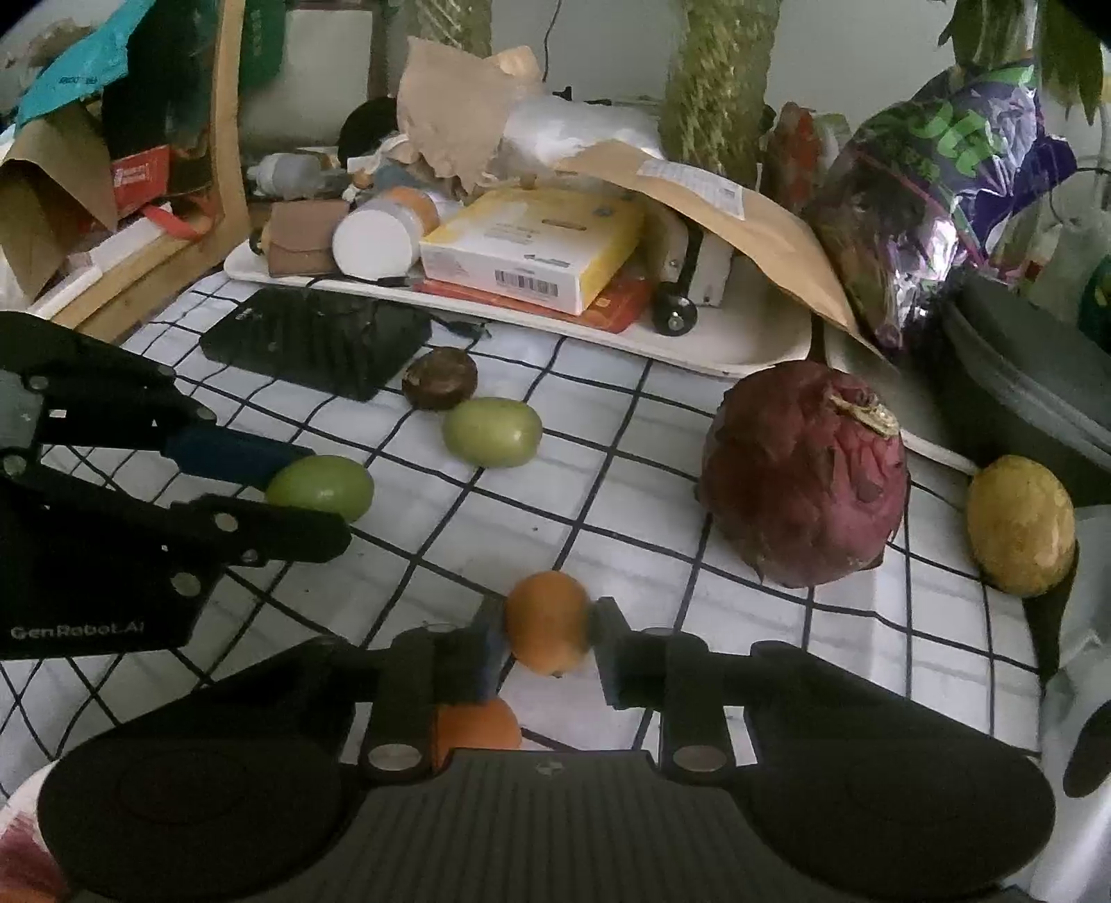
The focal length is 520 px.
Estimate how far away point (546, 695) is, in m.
0.152
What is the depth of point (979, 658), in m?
0.147
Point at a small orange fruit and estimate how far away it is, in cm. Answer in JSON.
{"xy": [549, 620], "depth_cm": 14.1}
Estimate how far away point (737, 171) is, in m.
0.297
